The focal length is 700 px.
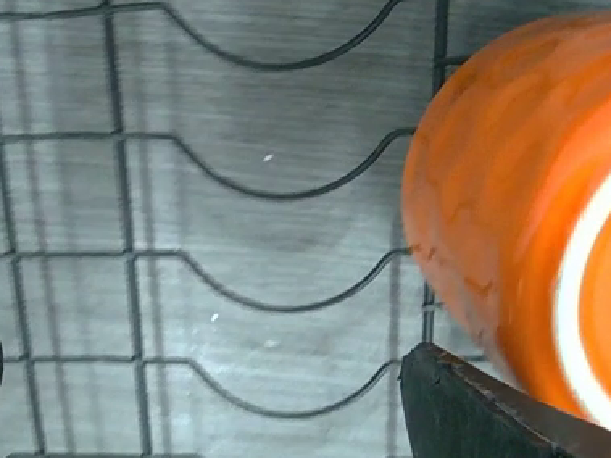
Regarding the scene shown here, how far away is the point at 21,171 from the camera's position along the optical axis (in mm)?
222

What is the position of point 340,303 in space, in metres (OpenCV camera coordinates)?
(0.011, 0.026, 0.238)

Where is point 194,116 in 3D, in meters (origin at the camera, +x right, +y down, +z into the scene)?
(-0.036, -0.035, 0.221)

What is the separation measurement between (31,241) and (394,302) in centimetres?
12.5

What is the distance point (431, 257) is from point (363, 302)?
6.8 cm

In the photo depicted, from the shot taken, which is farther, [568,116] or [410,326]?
[410,326]

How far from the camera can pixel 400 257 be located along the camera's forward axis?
235mm

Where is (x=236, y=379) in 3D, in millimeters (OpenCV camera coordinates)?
(-25, 54, 244)

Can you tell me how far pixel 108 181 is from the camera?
0.224 metres

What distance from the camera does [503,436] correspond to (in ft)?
0.331

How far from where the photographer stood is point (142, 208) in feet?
0.745

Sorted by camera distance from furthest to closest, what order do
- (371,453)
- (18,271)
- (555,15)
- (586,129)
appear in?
(371,453)
(18,271)
(555,15)
(586,129)

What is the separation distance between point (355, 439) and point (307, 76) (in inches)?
5.03

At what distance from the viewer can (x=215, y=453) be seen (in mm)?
251

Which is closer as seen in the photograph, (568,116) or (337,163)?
(568,116)

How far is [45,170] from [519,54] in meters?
0.145

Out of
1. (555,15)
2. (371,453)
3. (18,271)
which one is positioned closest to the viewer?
(555,15)

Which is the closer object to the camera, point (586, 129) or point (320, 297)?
point (586, 129)

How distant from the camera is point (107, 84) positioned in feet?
0.711

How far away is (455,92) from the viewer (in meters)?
0.189

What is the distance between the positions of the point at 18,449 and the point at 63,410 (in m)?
0.026

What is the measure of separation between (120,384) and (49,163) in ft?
0.270

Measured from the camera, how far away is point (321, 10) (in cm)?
21.5
